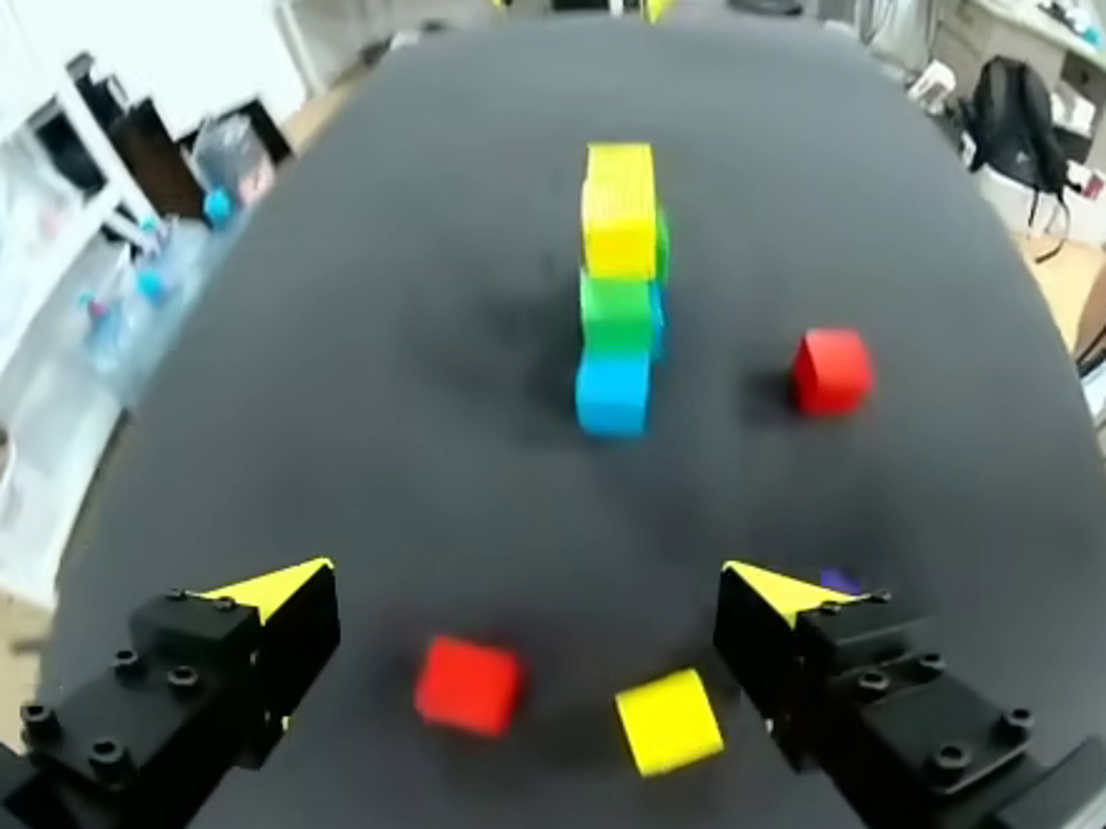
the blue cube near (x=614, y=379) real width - 3.1 centimeters
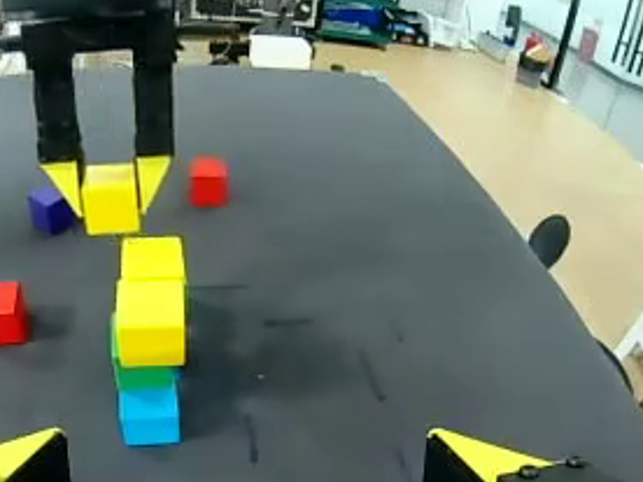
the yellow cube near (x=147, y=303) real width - 3.1 centimeters
